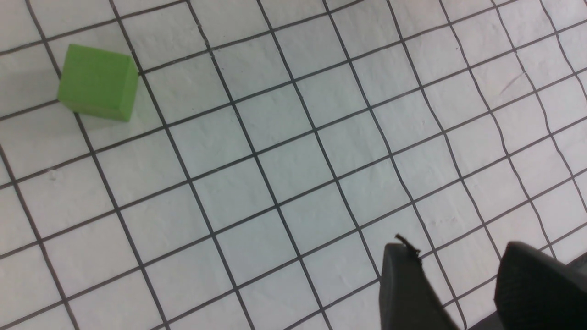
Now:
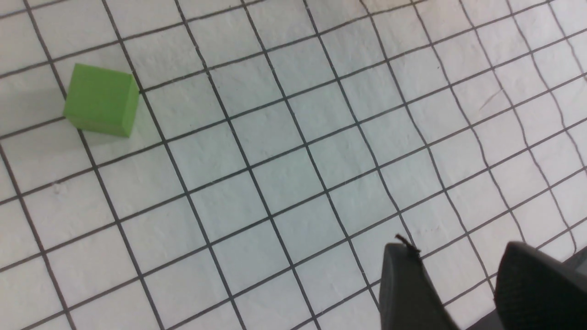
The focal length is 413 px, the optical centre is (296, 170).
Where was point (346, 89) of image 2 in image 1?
[358, 71]
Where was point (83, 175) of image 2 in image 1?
[80, 161]
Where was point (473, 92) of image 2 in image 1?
[493, 75]
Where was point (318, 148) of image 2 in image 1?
[328, 134]
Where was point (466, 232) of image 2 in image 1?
[483, 222]
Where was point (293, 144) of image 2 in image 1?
[301, 129]
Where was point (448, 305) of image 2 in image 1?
[461, 299]
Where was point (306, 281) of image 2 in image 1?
[313, 272]
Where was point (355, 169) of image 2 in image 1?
[367, 156]
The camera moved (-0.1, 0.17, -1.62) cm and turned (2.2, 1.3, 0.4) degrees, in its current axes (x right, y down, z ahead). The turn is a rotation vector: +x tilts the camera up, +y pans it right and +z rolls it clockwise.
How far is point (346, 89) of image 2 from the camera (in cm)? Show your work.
Same point in image 1: (358, 71)
Lens distortion: small
With the camera's turn undone = (358, 71) rotated by (-2.2, -1.3, -0.4) degrees = (347, 88)
Shift in x = 347 - 346 = 1 px, too small to triangulate
Depth by eye ~ 35.2 cm
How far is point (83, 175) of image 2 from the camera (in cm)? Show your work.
Same point in image 1: (80, 161)
Lens distortion: small
With the camera's turn undone = (80, 161) rotated by (-2.2, -1.3, -0.4) degrees = (68, 178)
Shift in x = 68 - 83 = -15 px
Pixels from centre = 68 - 296 = -228 px
Depth = (focal length * move right - pixels from centre * move ahead) / shift = (413 * (-0.1) - (-228) * (-1.62)) / (-15) = (-41.3 - 369.36) / (-15) = -410.66 / (-15) = 27.4 cm
